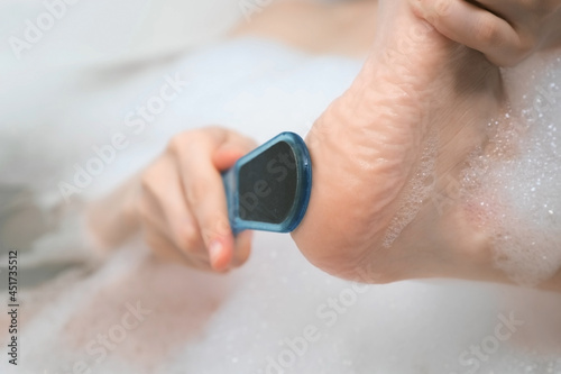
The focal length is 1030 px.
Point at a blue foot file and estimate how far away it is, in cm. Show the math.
Position in the image: (269, 185)
Edge pixels: (237, 233), (301, 138)
Apparent size = sqrt((301 - 237)^2 + (233 - 138)^2) = 115 px
Actual size: about 5.5 cm
Depth = focal length * actual size / apparent size = 1030 * 5.5 / 115 = 49.3 cm
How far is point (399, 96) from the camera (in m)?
0.47
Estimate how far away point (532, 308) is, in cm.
57.7
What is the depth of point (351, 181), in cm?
46.6
